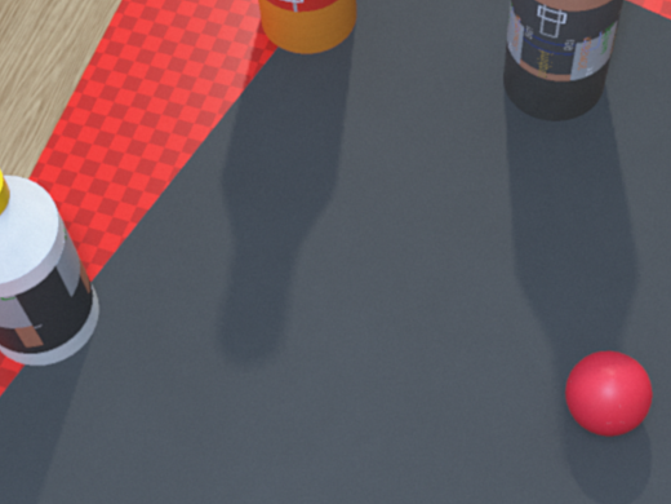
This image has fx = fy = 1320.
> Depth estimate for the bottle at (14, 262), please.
63.1 centimetres
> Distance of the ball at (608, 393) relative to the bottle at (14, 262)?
29.6 centimetres
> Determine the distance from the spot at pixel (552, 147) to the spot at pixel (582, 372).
16.1 centimetres
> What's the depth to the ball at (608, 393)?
65.0 centimetres
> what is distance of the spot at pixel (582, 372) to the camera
66.1 centimetres
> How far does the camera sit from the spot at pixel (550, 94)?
75.5 centimetres
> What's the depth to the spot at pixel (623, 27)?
80.7 centimetres
